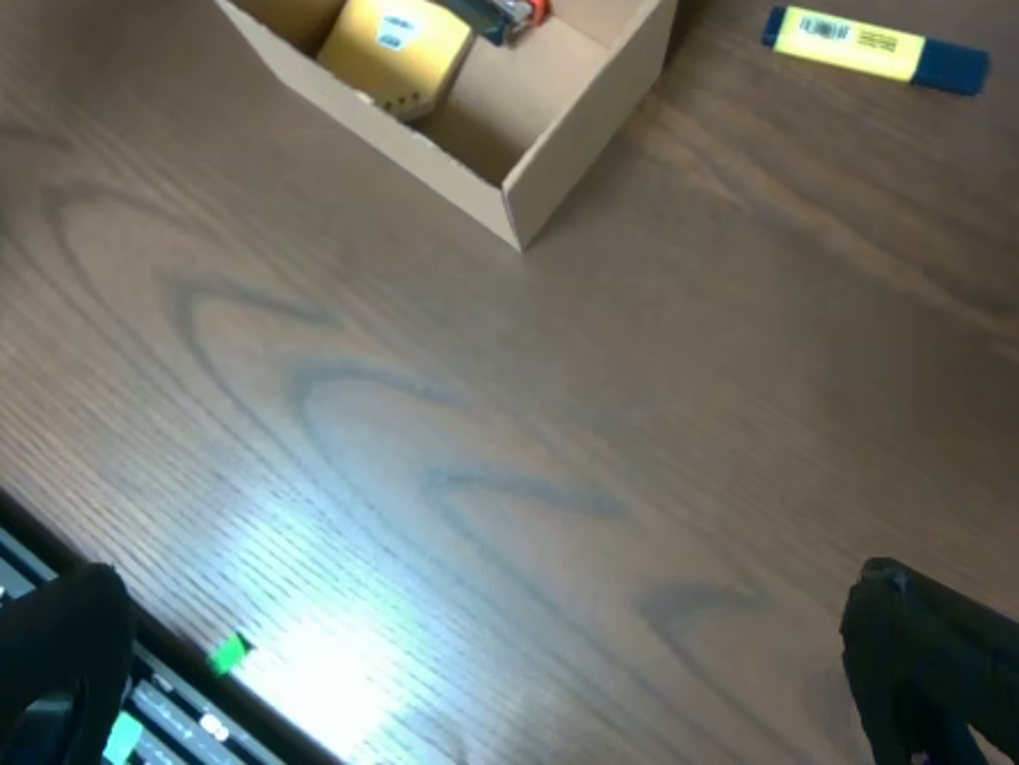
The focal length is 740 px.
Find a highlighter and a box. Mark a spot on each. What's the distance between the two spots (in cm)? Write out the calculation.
Highlighter: at (933, 65), depth ≈ 39.7 cm
Box: at (508, 106), depth ≈ 44.1 cm
Difference across the image ≈ 22.8 cm
Depth difference = 44.1 - 39.7 = 4.4 cm
Straight-line distance = sqrt(difference across the image^2 + depth difference^2) = sqrt(22.8^2 + 4.4^2) = 23.2 cm
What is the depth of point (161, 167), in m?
0.469
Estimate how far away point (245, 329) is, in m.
0.446
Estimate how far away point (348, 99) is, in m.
0.366
